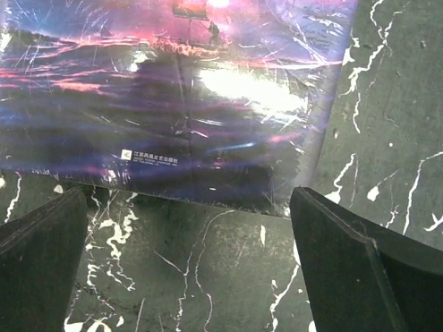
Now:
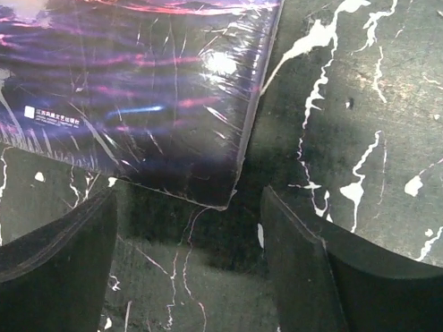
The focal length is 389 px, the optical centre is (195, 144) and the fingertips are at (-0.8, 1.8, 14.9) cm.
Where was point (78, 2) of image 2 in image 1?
[178, 56]
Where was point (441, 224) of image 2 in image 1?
[388, 220]
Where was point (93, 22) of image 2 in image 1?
[193, 74]
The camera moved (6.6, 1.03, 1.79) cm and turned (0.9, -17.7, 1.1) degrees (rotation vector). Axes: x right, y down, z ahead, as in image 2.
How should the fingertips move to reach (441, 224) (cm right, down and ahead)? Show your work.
Same point in image 1: (388, 220)
Lens distortion: small
With the camera's turn undone = (388, 220) rotated by (-0.9, 17.7, -1.1) degrees = (575, 240)
Parallax in x = 575 - 441 = 134 px
Pixels from centre = 575 - 195 = 380 px
Depth = (focal length * move right - pixels from centre * move ahead) / parallax = (389 * 6.6 - 380 * 1.79) / 134 = (2567.4 - 680.2) / 134 = 1887.2 / 134 = 14.1 cm
Right of the camera = (x - centre x) * depth / focal length = (441 - 195) * 14.1 / 389 = 8.9 cm
Down from the camera = (y - centre y) * depth / focal length = (224 - 144) * 14.1 / 389 = 2.9 cm
From the fingertips = (right, down, depth) - fingertips = (8.9, 2.9, 14.1) - (-0.8, 1.8, 14.9) = (9.7, 1.1, -0.8) cm
Between the fingers? no
